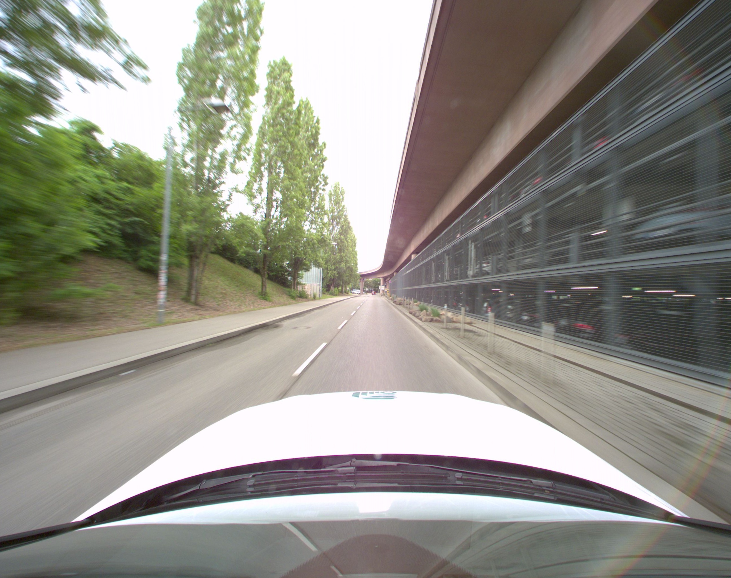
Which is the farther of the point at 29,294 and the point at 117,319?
the point at 117,319

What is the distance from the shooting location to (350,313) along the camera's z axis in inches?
725

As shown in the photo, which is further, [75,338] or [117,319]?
[117,319]

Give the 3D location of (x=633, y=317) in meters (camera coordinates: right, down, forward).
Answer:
(5.09, 0.58, 5.30)

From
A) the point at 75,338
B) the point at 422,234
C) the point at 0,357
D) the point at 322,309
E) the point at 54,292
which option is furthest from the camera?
the point at 422,234

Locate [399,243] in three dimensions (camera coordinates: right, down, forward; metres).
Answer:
(5.44, -8.10, 51.79)

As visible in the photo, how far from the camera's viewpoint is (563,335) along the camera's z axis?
8.34 m

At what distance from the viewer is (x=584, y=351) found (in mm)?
6460

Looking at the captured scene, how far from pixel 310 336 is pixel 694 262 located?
893cm

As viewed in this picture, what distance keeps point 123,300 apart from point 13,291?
467 centimetres

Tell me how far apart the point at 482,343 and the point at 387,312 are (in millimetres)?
12213

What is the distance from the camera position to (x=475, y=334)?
8.90 metres

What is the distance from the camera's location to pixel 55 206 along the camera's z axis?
877 centimetres

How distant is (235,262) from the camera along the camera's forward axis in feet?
102

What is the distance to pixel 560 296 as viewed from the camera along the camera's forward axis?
24.4 feet

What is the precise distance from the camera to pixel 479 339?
25.7 feet

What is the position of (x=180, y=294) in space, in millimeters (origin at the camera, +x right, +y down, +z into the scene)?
(-10965, 418, 15742)

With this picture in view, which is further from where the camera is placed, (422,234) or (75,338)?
(422,234)

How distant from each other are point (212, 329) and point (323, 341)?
4.18m

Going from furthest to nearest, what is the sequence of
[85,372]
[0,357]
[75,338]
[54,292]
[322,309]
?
1. [322,309]
2. [54,292]
3. [75,338]
4. [0,357]
5. [85,372]

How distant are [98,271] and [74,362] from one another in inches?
423

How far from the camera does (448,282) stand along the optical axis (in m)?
18.9

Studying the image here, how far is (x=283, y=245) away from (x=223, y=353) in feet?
62.8
